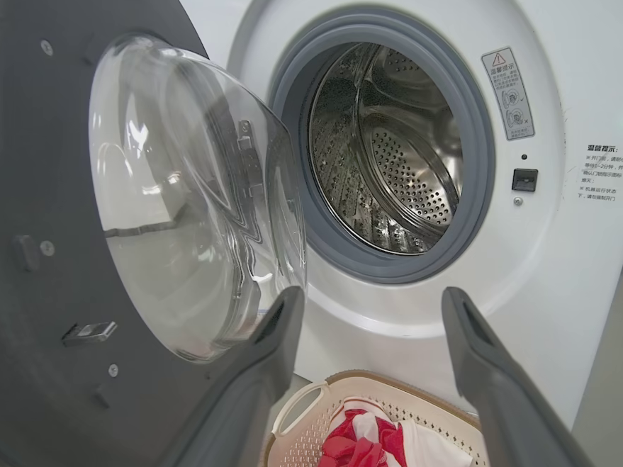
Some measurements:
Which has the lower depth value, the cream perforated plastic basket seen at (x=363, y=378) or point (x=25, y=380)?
Point (x=25, y=380), it seems.
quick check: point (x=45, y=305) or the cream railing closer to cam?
I don't see any cream railing in this image.
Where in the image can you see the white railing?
I don't see the white railing anywhere in the frame.
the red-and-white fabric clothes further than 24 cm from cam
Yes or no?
yes
